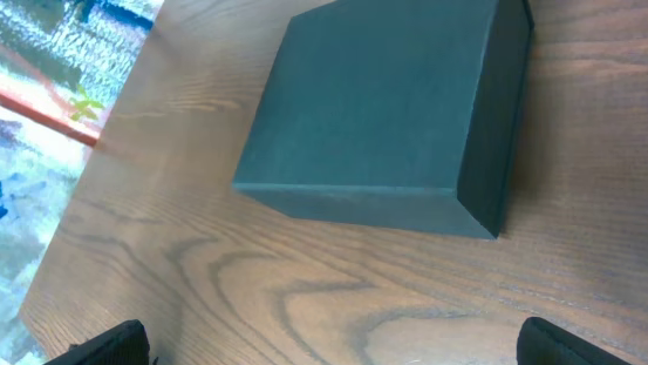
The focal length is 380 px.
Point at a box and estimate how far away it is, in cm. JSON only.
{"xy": [379, 148], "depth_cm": 23.9}
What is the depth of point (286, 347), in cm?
33.9
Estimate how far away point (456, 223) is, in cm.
24.5
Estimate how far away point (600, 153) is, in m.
0.241
